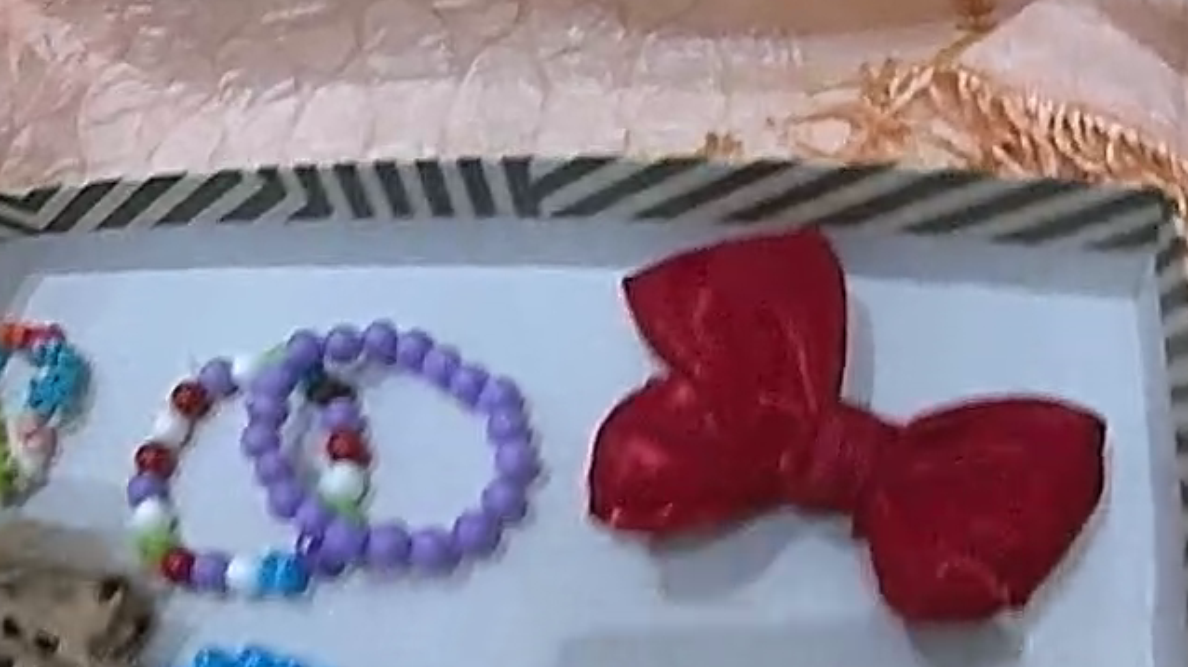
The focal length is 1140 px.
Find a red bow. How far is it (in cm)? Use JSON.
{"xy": [961, 503], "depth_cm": 20.7}
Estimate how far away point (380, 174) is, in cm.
26.7
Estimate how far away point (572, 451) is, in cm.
25.2
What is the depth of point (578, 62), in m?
0.322
